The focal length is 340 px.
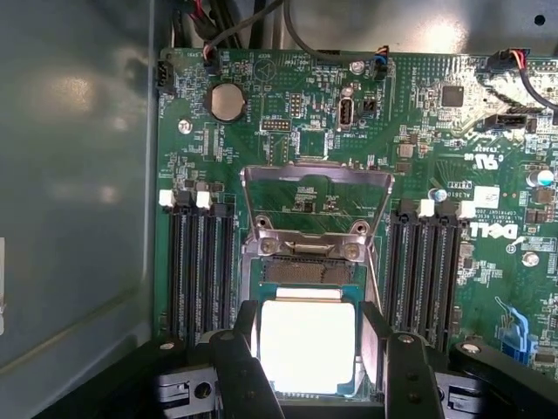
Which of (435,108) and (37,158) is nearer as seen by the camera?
(37,158)

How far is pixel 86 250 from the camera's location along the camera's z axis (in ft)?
0.469

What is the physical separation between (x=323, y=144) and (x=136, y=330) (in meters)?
0.147

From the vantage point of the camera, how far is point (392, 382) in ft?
0.264

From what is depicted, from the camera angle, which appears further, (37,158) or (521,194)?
(521,194)

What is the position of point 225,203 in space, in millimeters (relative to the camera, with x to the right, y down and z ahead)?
(-28, -5, 180)

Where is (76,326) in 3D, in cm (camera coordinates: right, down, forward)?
(-8.2, 4.6, 13.9)

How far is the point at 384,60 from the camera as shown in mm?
164

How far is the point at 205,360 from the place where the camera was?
10.3cm

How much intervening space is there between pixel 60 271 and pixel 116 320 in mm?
53

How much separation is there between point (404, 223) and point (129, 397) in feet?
0.475

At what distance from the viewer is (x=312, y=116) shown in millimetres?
188

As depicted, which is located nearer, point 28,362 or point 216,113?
point 28,362

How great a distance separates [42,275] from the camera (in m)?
0.118

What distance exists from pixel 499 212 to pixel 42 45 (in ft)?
0.714

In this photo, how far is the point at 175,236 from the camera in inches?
7.65

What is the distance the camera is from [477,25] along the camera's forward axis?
0.191 m
